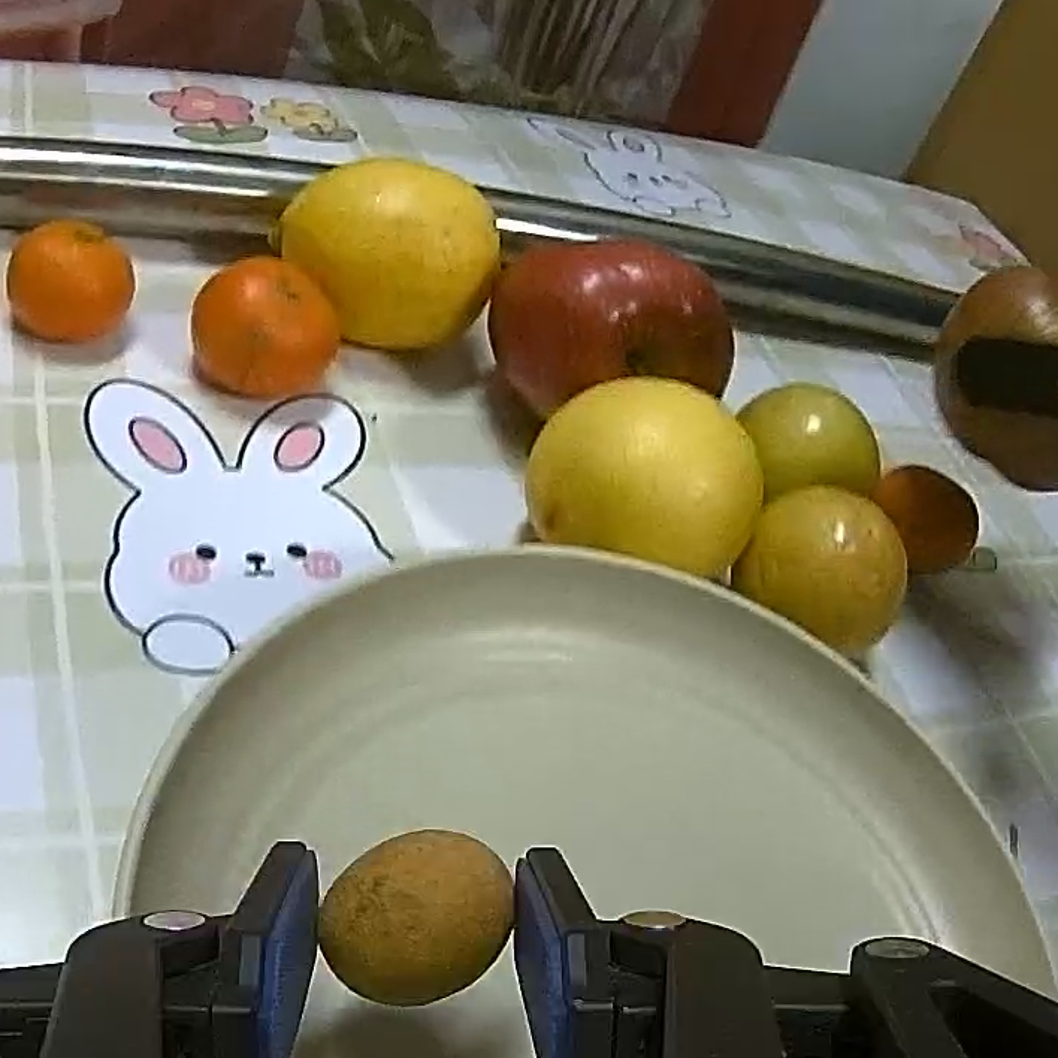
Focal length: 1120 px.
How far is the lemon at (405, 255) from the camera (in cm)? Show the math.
Actual size ≈ 5.7 cm
Edge pixels: (338, 165), (462, 330)
Size in the image = √((462 − 338)² + (330 − 165)²) = 206 px
Depth = focal length × actual size / size in the image = 1120 × 5.7 / 206 = 31.0 cm
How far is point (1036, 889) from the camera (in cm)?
25.6
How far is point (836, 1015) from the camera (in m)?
0.093
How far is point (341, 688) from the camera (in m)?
0.219
